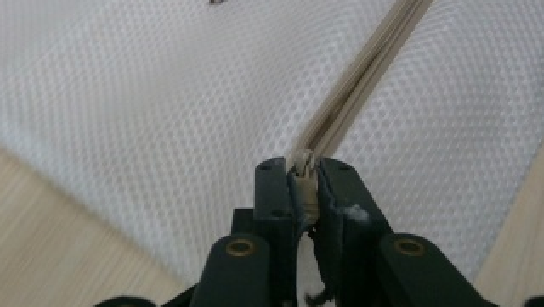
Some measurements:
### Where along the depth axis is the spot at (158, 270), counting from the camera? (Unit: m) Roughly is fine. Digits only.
0.14

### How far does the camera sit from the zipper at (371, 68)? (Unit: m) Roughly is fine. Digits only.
0.16

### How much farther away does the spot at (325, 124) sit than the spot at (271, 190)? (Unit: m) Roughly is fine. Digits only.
0.06

